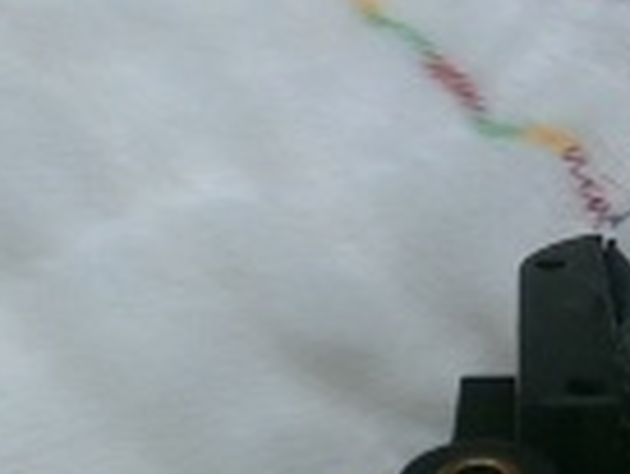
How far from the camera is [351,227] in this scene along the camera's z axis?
0.510 ft

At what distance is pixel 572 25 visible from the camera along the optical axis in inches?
6.82

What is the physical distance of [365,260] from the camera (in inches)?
5.90

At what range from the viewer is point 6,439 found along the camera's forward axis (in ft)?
0.50

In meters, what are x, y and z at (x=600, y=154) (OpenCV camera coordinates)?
(0.045, -0.014, 0.157)

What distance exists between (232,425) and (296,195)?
4.2 cm

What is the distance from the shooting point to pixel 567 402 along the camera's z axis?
0.260ft

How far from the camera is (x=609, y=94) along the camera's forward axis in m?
0.16

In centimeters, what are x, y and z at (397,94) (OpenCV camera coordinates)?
(1.4, -2.4, 17.2)

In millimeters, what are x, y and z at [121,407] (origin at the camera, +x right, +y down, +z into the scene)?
(-26, 24, 146)

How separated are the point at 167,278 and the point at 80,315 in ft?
0.05

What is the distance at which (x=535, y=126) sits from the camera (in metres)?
0.16

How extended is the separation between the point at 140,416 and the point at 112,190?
46mm

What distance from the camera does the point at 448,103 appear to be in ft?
0.55

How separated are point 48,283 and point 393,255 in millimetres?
55

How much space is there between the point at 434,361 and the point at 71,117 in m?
0.08

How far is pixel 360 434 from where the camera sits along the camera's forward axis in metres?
0.14
